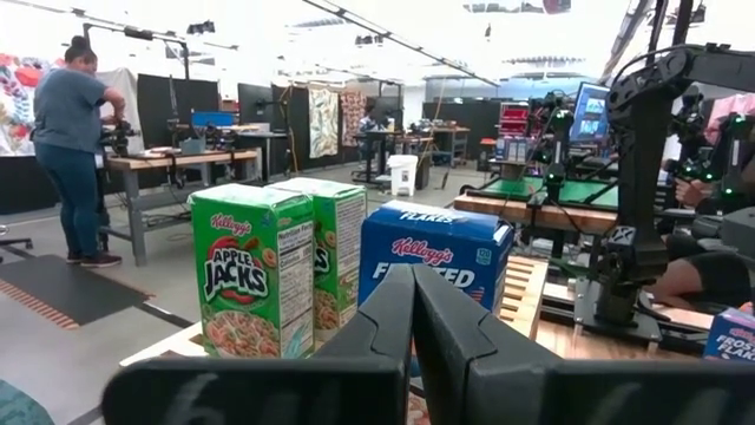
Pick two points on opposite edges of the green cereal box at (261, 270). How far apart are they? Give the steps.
Physical span ≈ 8.3 cm
Opposite edges: (197, 270), (313, 270)
Apparent span = 313 − 197 = 116 px
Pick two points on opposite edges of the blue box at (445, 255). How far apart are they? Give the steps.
Physical span ≈ 7.5 cm
Opposite edges: (361, 251), (506, 259)
Apparent span = √((506 − 361)² + (259 − 251)²) = 145 px
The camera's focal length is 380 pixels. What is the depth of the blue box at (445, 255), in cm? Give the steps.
Depth = focal length × physical span / apparent span = 380 × 7.5 / 145 = 19.7 cm
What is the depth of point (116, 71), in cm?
419.5
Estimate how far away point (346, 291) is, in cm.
29.8
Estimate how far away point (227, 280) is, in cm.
26.0
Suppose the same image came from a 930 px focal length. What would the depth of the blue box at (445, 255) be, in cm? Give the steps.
Depth = focal length × physical span / apparent span = 930 × 7.5 / 145 = 48.1 cm
